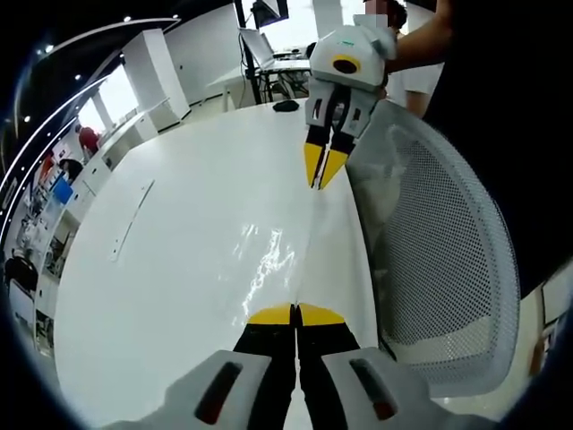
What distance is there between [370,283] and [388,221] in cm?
11.0

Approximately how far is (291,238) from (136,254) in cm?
37.1

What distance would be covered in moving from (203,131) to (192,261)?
58.2 cm

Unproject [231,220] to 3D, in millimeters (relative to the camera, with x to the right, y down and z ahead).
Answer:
(-115, 8, 350)

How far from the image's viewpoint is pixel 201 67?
270.0 cm

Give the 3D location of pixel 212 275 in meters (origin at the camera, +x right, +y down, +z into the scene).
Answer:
(-0.132, 0.097, 0.286)

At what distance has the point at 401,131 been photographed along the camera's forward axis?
0.267m

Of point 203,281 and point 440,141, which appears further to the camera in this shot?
point 203,281

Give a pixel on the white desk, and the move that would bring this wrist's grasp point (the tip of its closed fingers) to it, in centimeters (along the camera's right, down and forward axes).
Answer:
[179,233], offset (-23.5, -1.5, 22.7)

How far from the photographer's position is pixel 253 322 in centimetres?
8.1

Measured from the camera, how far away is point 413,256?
227 millimetres

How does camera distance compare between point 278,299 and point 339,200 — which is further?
point 339,200

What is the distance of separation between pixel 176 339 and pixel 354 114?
409 mm

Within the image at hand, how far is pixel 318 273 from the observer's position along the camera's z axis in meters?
0.267

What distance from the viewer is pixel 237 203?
0.375 m

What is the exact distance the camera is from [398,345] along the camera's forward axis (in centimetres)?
18.4

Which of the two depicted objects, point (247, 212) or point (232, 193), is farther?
point (232, 193)

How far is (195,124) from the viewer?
0.740 m
